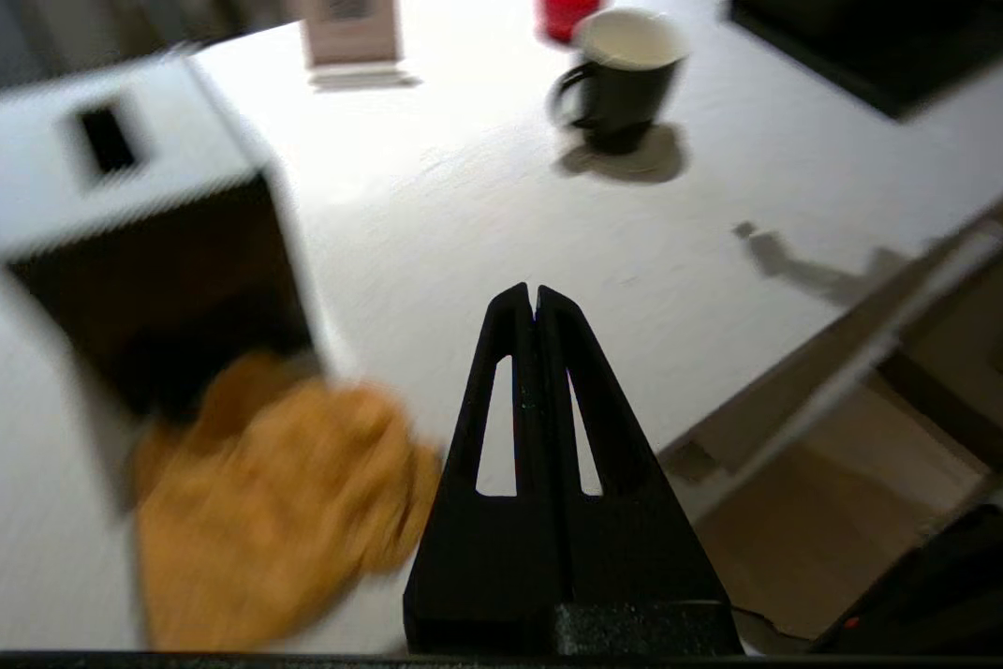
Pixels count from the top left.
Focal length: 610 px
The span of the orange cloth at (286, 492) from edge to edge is 6.5in.
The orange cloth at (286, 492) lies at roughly 13.5in from the camera.
